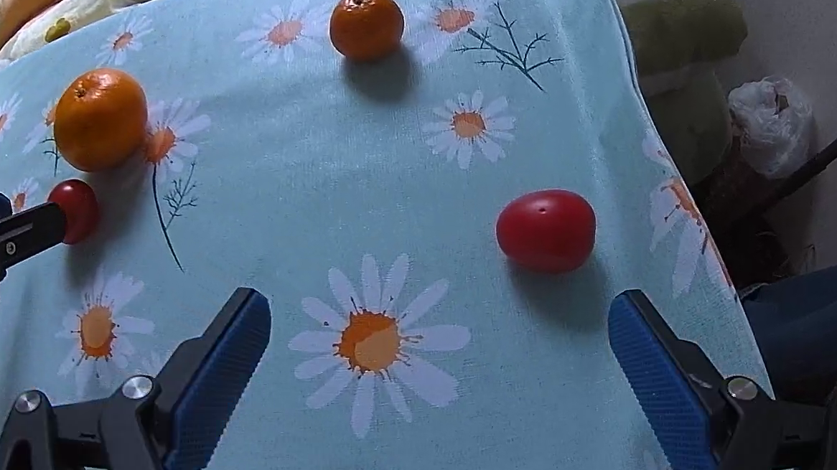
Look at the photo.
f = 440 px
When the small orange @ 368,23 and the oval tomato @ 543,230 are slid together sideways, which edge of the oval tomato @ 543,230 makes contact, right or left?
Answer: left
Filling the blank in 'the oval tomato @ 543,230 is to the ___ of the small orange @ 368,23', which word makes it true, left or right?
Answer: right
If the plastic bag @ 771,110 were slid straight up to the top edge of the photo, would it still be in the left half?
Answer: no
